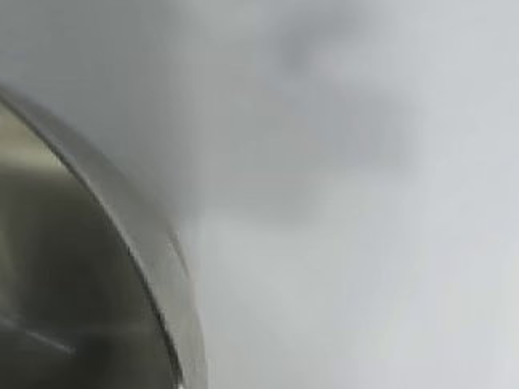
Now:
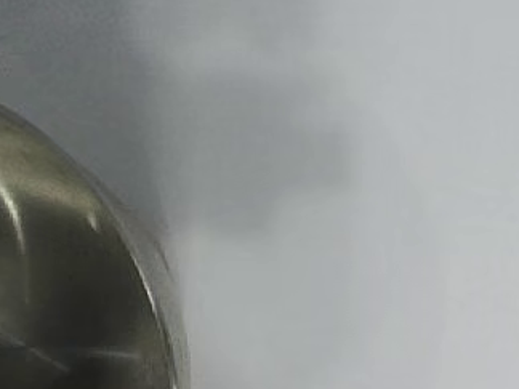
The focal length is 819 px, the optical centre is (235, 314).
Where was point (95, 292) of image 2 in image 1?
[91, 264]
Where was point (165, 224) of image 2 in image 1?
[166, 179]
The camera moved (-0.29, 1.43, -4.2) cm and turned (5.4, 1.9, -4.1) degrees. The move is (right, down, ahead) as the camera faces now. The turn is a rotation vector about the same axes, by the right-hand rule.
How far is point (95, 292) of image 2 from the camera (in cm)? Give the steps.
In image 1: (91, 264)
Lens distortion: small
Without the rotation = (91, 264) rotated by (-5.4, -1.9, 4.1) degrees = (64, 330)
Disparity in y = 330 - 292 = 38 px
Pixels from centre = 330 - 314 = 16 px
Depth = (focal length · move down - pixels from centre · move ahead) / disparity = (819 · 1.43 - 16 · (-4.2)) / 38 = (1171.17 - (-67.2)) / 38 = 1238.37 / 38 = 32.6 cm
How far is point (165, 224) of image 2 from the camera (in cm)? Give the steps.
In image 1: (166, 179)
Lens distortion: small
Without the rotation = (166, 179) rotated by (-5.4, -1.9, 4.1) degrees = (147, 251)
Disparity in y = 251 - 224 = 27 px
Pixels from centre = 251 - 314 = -63 px
Depth = (focal length · move down - pixels from centre · move ahead) / disparity = (819 · 1.43 - (-63) · (-4.2)) / 27 = (1171.17 - 264.6) / 27 = 906.57 / 27 = 33.6 cm
